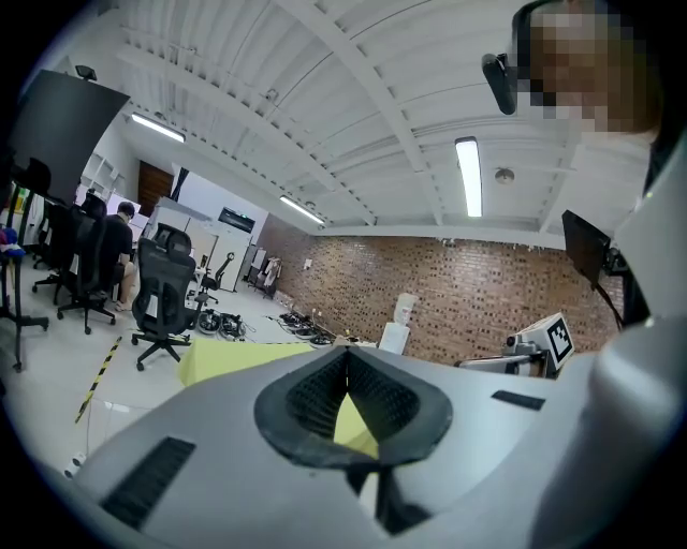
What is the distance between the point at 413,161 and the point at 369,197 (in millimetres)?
1434

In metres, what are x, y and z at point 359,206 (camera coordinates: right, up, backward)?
(0.323, 1.318, -3.237)

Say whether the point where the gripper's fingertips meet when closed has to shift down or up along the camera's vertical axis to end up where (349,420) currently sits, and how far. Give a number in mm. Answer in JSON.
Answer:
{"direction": "down", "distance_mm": 417}

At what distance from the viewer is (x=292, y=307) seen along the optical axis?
4.48 meters

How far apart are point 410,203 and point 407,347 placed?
2493 millimetres

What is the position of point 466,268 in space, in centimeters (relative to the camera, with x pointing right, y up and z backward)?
(189.7, 1.6, -216.2)

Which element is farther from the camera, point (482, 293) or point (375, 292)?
point (375, 292)

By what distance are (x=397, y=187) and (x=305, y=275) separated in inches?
131.92

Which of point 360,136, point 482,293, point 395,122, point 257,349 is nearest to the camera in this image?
point 257,349

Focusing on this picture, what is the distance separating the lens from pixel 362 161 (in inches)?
81.88

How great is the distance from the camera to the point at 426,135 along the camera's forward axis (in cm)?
133.5

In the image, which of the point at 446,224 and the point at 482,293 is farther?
the point at 446,224

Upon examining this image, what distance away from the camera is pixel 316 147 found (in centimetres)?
201.8

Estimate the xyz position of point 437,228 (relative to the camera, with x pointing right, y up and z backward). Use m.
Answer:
(1.667, 0.726, -2.609)

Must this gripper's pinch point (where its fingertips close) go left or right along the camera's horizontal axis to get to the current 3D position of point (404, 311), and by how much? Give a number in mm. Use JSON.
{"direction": "right", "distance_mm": 921}

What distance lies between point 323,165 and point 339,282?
2.44 meters

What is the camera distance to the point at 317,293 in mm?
4101

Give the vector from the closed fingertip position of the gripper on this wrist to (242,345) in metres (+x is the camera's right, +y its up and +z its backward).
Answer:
(-0.478, -0.301, -0.533)

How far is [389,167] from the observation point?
2050 mm

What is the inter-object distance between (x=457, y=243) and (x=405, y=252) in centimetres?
94.0

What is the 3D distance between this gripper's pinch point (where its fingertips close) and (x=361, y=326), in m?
3.15

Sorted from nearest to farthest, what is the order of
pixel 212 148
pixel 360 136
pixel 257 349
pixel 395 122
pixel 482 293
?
1. pixel 257 349
2. pixel 395 122
3. pixel 360 136
4. pixel 482 293
5. pixel 212 148

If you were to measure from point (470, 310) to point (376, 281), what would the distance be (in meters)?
1.72

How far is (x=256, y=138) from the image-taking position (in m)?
2.01

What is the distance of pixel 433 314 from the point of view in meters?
2.30

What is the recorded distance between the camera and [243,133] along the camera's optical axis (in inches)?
74.86

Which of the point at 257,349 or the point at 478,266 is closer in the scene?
the point at 257,349
